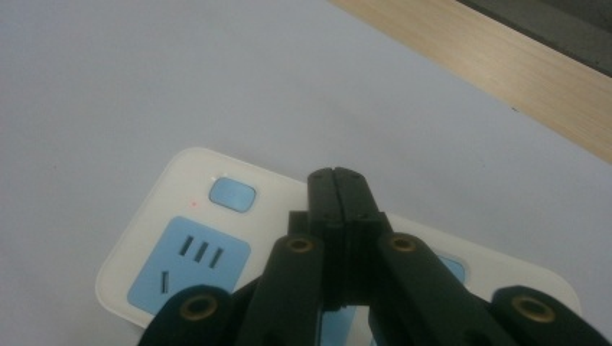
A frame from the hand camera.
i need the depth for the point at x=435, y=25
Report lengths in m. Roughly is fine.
0.25 m, roughly.
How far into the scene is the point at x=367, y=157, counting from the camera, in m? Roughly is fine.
It's roughly 0.17 m from the lens.
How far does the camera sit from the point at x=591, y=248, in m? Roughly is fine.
That's 0.15 m.
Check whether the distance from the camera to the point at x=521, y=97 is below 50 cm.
Yes
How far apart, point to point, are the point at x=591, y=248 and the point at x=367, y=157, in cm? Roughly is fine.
11 cm
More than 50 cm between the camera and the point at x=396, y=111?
No
